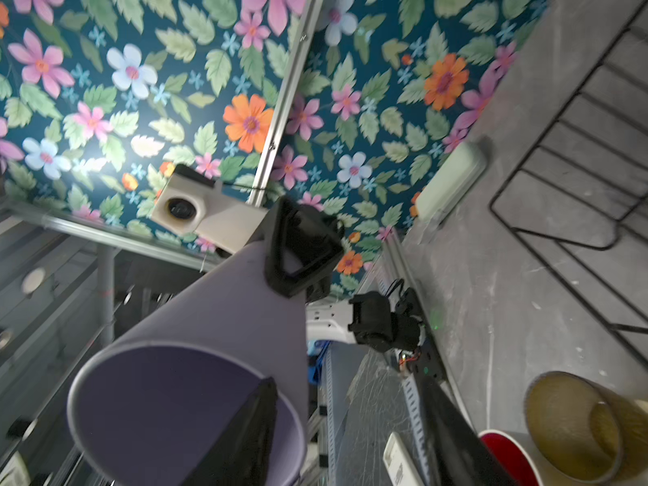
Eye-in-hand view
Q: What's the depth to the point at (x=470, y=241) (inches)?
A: About 18.7 inches.
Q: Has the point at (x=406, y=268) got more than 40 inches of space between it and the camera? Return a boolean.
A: False
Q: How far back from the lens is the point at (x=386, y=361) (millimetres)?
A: About 614 millimetres.
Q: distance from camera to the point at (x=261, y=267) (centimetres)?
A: About 16.7 centimetres.
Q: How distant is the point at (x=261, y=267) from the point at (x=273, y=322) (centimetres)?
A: About 4.6 centimetres.
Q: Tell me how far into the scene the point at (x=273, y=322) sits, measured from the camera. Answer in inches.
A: About 5.1 inches.
